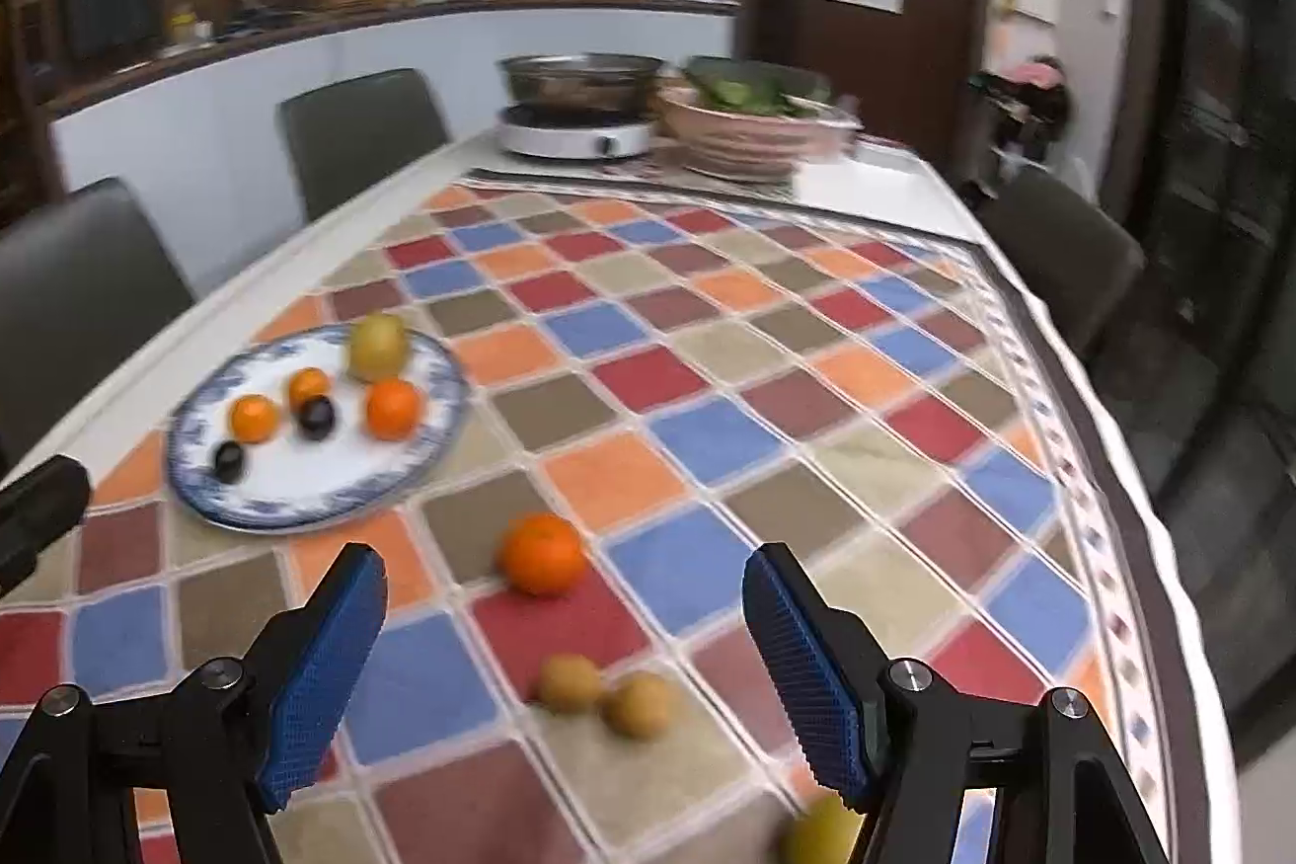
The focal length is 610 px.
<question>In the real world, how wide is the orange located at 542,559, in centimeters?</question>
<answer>4.0 cm</answer>
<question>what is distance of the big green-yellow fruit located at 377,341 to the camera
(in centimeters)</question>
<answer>39.9 cm</answer>
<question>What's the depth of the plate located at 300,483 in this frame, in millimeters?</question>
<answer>343 mm</answer>
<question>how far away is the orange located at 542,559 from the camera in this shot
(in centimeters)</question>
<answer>27.2 cm</answer>
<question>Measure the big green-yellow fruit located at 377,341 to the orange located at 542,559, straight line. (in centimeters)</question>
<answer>20.5 cm</answer>
